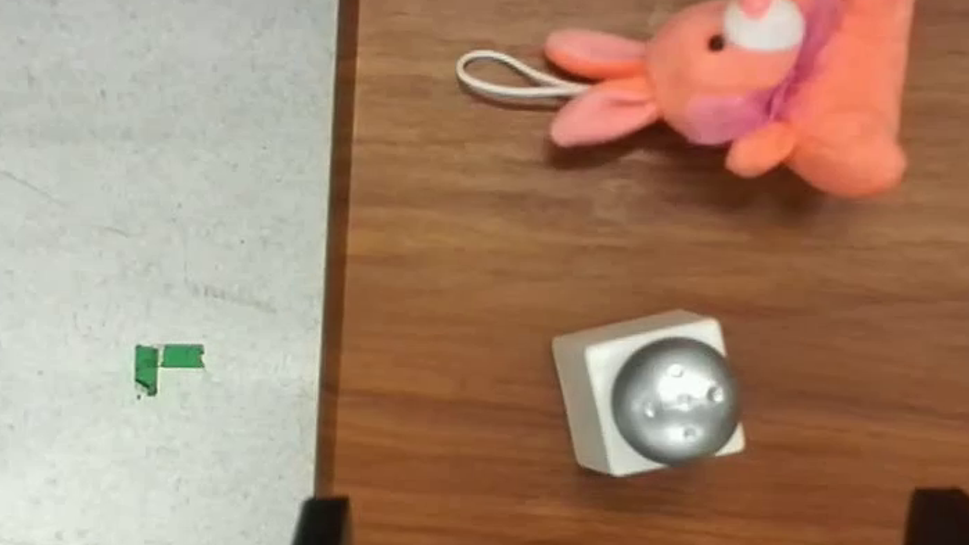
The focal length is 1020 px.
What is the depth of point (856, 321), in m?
0.27
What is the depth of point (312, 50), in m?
1.03
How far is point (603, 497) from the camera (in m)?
0.28
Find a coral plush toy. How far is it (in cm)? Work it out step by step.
Position in the image: (765, 71)
Endpoints: (468, 54), (903, 79)
Size in pixels = √((903 − 468)² + (79 − 54)²) = 436 px
Actual size ≈ 10.8 cm
Depth = focal length × actual size / size in pixels = 1020 × 10.8 / 436 = 25.3 cm
